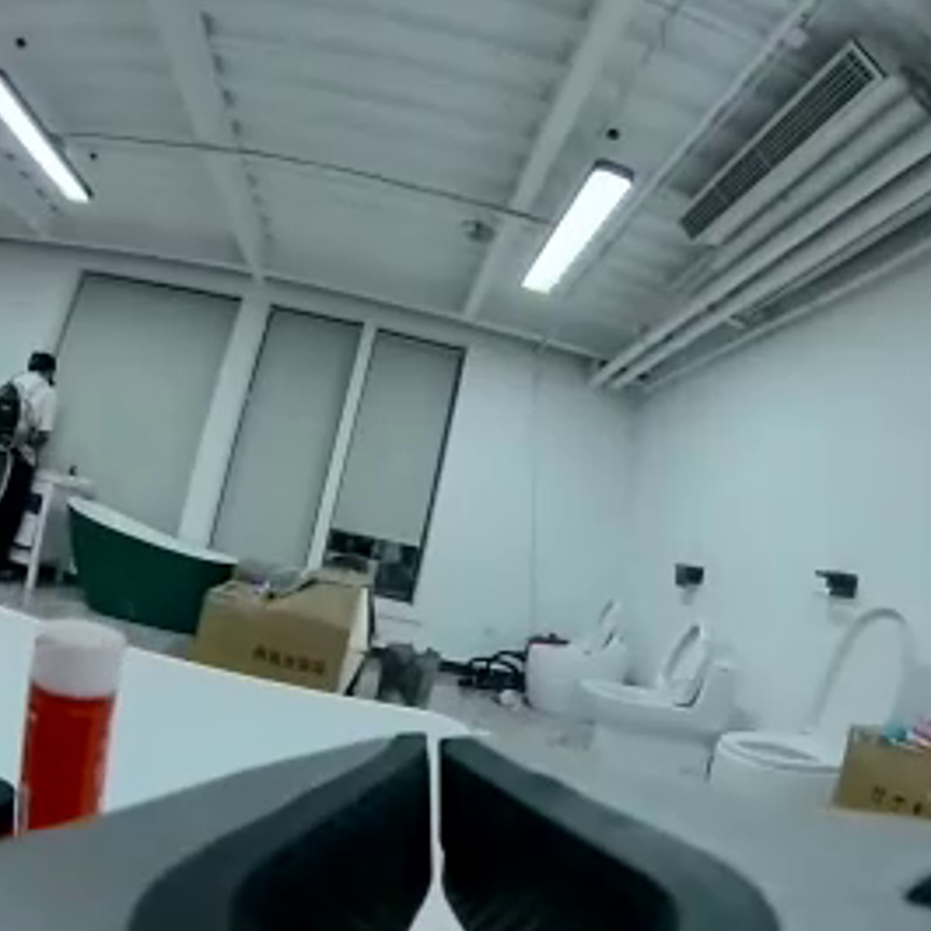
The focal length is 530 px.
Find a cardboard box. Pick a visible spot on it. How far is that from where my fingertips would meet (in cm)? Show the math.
Where the fingertips would meet: at (466, 727), depth ~ 11.0 cm
Cardboard box: at (302, 638), depth ~ 251.2 cm
Forward = object depth - fingertip depth = 251.2 - 11.0 = 240.2 cm
Right of the fingertips ~ -63.2 cm
Down from the fingertips ~ 70.9 cm
Total distance = sqrt(forward**2 + right**2 + down**2) = sqrt(240.2**2 + (-63.2)**2 + 70.9**2) = 258.3 cm
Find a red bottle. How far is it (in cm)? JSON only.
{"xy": [75, 659], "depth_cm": 28.4}
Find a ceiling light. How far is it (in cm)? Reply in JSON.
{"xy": [603, 190], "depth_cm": 217.4}
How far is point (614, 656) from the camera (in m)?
3.319
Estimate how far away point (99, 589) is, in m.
3.230
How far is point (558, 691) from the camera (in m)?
3.317
